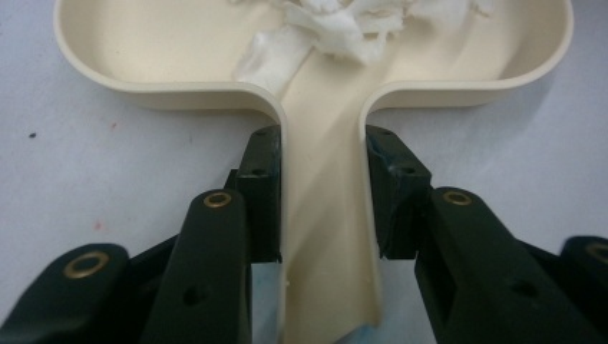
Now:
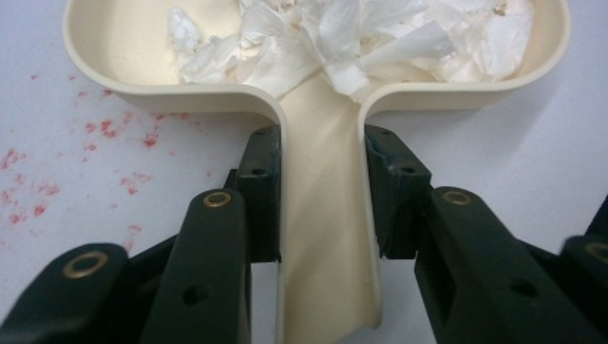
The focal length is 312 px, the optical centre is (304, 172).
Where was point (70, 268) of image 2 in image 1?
on the gripper
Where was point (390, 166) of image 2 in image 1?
on the gripper
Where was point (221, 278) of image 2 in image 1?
on the gripper
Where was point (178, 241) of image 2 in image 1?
on the gripper
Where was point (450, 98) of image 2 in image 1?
moved
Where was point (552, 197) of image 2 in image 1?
out of view
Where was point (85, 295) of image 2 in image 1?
on the gripper
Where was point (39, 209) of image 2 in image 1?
out of view
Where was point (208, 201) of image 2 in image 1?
on the gripper
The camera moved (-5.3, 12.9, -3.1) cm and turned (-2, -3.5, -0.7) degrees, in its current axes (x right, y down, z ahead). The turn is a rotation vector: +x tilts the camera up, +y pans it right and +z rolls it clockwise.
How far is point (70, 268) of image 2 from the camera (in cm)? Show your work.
In image 1: it moves with the camera, so can't triangulate
Depth ~ 5.2 cm
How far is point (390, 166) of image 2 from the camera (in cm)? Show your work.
In image 1: it moves with the camera, so can't triangulate
Depth ~ 7.5 cm
